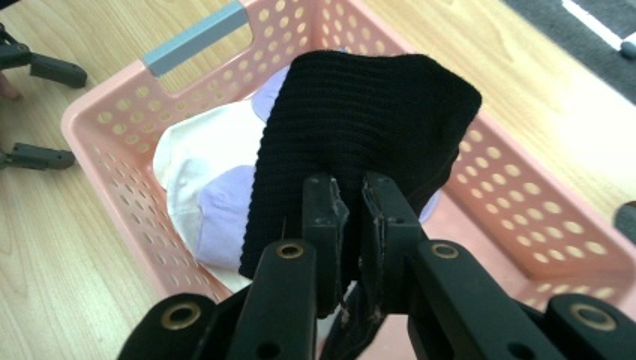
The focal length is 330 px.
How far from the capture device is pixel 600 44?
0.992 m

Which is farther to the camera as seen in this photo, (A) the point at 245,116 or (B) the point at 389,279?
(A) the point at 245,116

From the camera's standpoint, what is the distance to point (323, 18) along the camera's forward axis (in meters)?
0.266

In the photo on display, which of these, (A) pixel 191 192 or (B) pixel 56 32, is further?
(B) pixel 56 32

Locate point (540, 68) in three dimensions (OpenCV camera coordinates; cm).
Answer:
(20.5, -10.2, 29.7)

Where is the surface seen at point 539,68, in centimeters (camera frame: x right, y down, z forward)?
(20.4, -10.2, 29.8)

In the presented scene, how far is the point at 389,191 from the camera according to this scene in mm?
91

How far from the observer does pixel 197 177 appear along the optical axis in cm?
25.6

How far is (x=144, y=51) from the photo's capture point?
317mm

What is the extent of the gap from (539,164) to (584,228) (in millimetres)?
43

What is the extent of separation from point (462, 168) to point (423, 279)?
0.193 metres

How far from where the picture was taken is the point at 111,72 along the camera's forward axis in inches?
12.26

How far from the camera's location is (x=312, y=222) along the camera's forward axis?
0.078 metres

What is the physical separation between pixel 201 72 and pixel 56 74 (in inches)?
4.83

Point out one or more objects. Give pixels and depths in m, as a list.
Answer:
- pink basket (113,122): 0.226 m
- white cloth (203,150): 0.269 m
- black ribbed cloth (360,143): 0.109 m

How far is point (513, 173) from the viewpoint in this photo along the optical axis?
199 mm

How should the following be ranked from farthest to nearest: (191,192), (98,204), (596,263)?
(98,204), (191,192), (596,263)

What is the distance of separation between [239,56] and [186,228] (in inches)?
5.49
